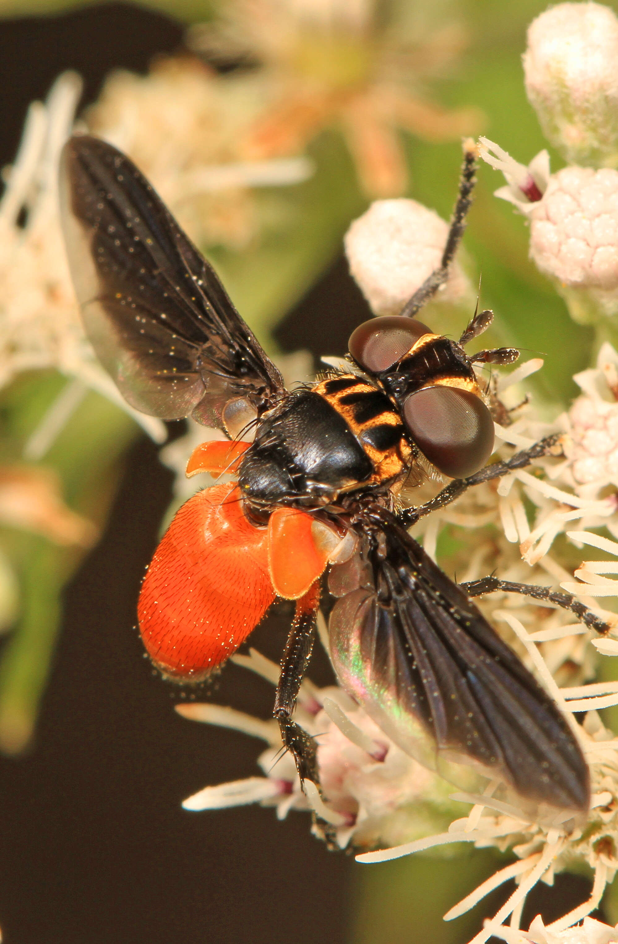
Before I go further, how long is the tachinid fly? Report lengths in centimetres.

1.6 cm

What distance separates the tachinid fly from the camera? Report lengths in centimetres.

3.5 cm

